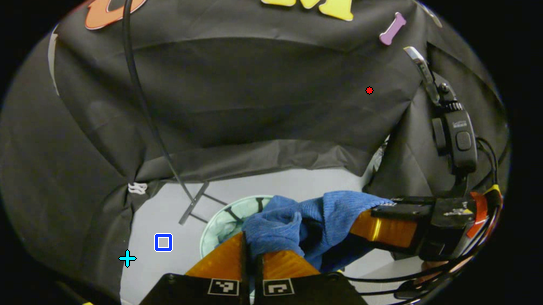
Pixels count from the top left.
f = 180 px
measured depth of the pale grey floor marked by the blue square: 80.5 cm
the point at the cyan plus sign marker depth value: 63.4 cm
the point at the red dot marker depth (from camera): 70.2 cm
